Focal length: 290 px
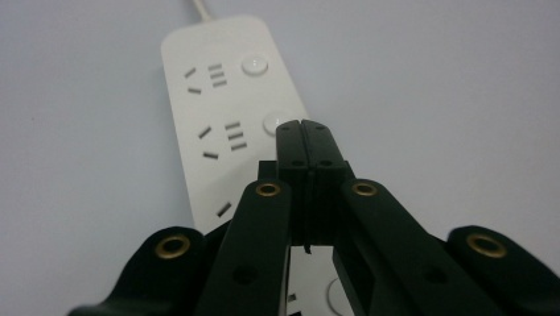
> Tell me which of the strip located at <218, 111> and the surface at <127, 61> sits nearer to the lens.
The strip located at <218, 111>, I think.
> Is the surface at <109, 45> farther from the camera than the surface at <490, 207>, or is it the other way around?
Looks like the surface at <109, 45>.
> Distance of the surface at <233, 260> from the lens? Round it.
Looks like 0.05 m.
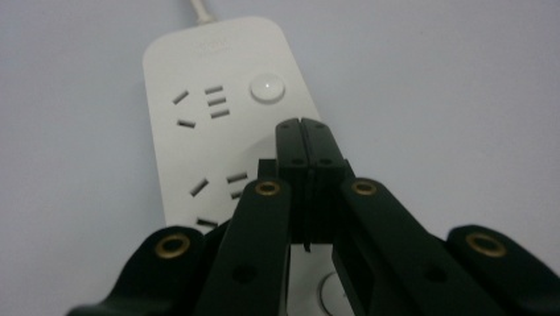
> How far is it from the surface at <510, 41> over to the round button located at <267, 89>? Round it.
Around 0.16 m, point to point.
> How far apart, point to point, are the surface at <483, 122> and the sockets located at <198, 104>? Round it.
0.15 m or so.
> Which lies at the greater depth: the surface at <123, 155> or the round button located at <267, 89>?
The surface at <123, 155> is the farther one.
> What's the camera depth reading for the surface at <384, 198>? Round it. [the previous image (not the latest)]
Looks like 0.07 m.
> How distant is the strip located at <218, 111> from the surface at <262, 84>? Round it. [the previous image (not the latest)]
0.03 m or so.
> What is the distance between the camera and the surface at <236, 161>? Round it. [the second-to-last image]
That's 0.14 m.
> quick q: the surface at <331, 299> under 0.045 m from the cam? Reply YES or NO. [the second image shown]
NO.
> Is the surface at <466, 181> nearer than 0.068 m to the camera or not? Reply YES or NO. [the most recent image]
NO.
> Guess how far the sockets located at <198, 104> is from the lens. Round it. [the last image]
It's roughly 0.12 m from the lens.
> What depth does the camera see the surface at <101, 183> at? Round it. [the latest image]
It's 0.14 m away.
